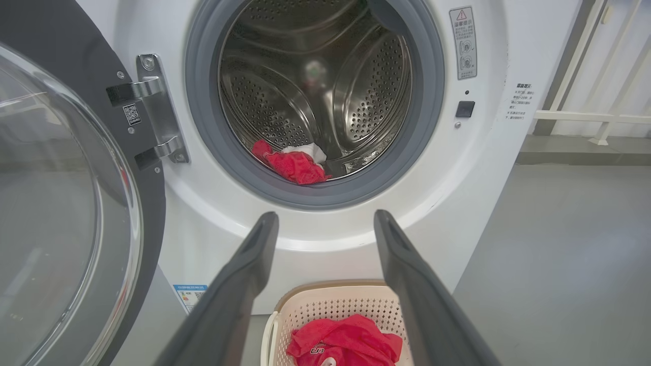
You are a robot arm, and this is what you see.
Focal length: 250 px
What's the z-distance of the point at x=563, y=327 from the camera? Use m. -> About 0.553 m from the camera.
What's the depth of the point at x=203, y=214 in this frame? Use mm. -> 394 mm or so.
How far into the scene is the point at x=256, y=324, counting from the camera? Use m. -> Looks like 0.549 m.
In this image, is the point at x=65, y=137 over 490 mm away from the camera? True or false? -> false
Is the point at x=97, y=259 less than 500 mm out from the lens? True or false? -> true
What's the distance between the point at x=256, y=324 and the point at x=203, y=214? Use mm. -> Close to 302 mm.
